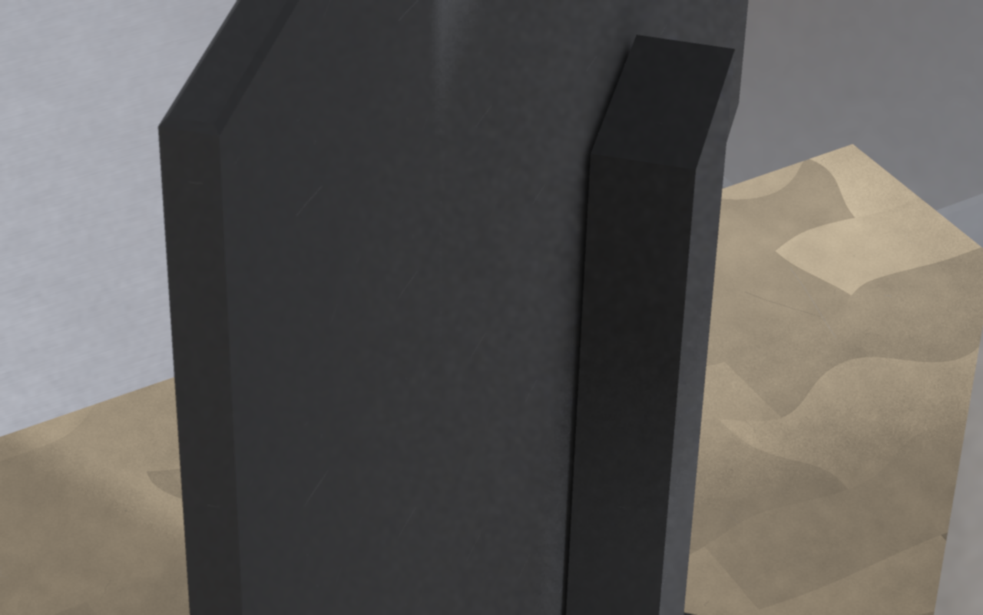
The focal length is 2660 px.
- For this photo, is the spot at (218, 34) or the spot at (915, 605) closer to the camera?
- the spot at (218, 34)
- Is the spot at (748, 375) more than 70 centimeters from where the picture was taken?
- yes
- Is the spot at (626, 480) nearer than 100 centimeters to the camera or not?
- yes
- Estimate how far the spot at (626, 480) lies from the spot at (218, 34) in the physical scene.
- 35.0 centimeters
